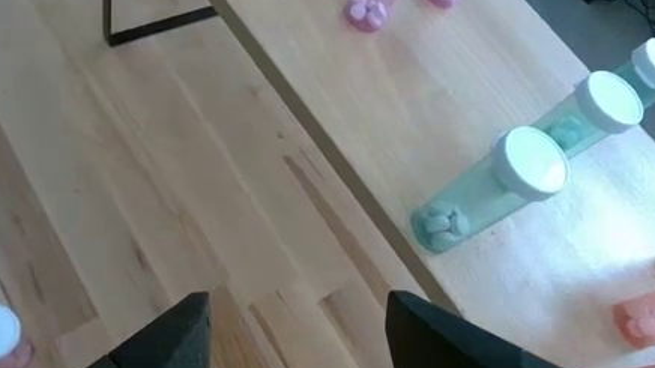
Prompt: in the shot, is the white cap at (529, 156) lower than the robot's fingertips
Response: No.

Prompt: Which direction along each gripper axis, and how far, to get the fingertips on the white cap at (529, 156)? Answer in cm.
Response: Right by 7.9 cm, then up by 2.1 cm, then forward by 6.5 cm.

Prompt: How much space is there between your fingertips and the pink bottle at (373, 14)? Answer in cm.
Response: About 20.9 cm.

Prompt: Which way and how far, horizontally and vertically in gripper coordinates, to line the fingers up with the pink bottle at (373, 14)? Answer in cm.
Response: Right by 4.9 cm, then up by 7.2 cm.

